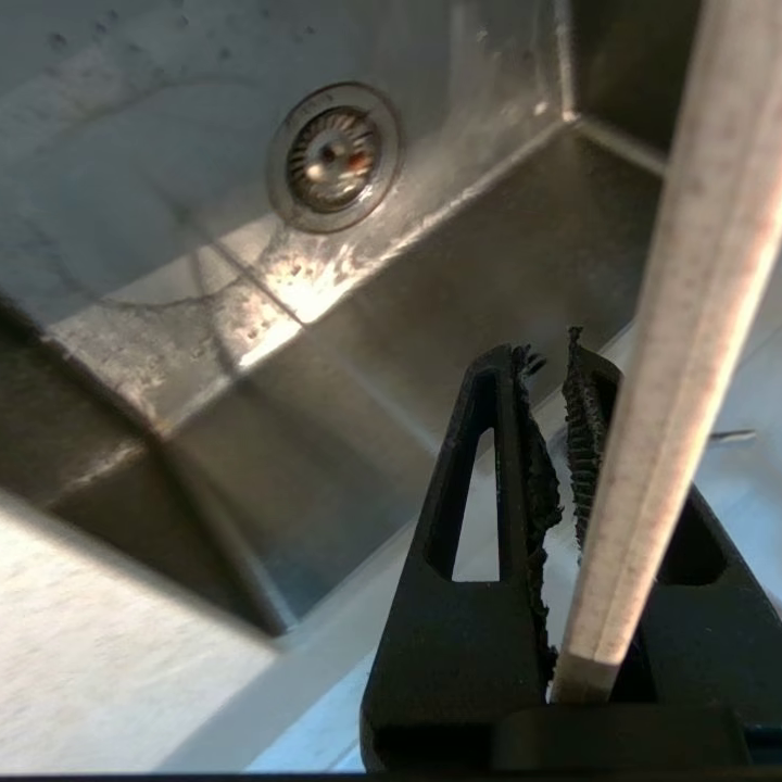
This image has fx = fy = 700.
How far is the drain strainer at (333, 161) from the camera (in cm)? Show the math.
Physical size ~ 10.9 cm
Opposite edges: (333, 86), (333, 230)
Apparent size = 230 - 86 = 144 px
Depth = focal length * physical size / apparent size = 700 * 10.9 / 144 = 53.0 cm
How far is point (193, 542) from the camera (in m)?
0.47
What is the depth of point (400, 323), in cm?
58.2
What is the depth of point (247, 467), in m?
0.53
